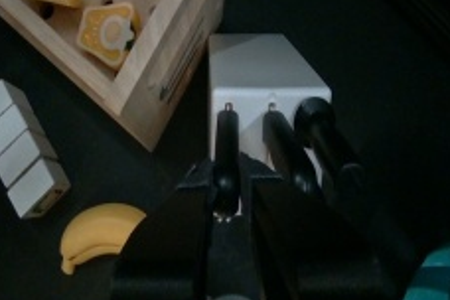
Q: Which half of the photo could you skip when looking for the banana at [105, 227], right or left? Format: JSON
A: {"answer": "right"}
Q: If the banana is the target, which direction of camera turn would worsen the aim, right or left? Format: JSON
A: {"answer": "right"}
